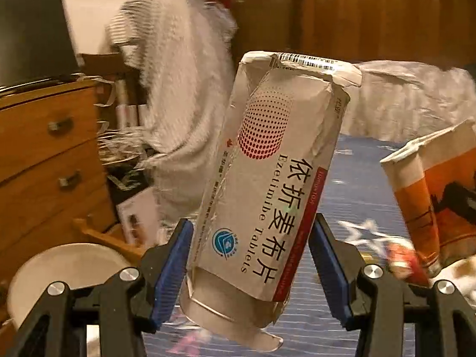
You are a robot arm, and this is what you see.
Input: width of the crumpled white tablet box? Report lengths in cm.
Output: approximately 4.7 cm
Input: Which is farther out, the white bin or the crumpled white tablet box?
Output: the white bin
